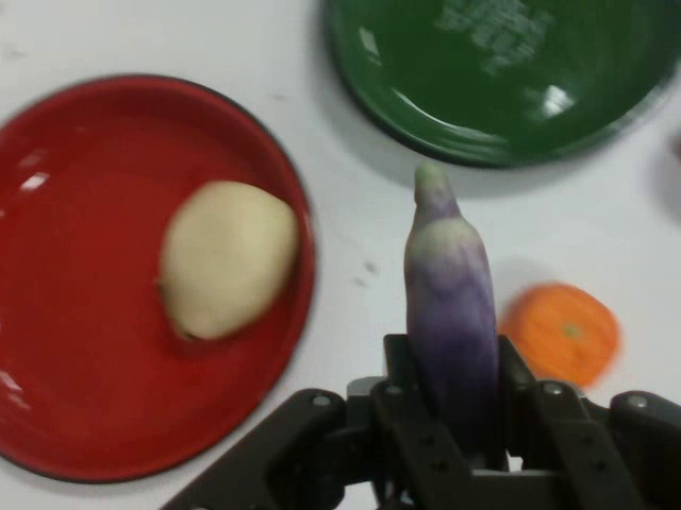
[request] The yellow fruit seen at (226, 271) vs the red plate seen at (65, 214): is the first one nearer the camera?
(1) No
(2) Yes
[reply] (2) Yes
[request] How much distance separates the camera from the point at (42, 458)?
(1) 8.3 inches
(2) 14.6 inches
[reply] (2) 14.6 inches
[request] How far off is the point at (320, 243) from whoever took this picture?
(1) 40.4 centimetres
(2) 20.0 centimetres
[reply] (1) 40.4 centimetres
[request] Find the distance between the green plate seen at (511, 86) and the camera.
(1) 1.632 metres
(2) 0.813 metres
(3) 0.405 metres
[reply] (3) 0.405 metres
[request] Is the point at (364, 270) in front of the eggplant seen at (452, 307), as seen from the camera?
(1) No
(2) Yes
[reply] (1) No
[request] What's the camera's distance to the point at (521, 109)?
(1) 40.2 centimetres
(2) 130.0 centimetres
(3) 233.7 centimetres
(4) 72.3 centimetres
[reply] (1) 40.2 centimetres
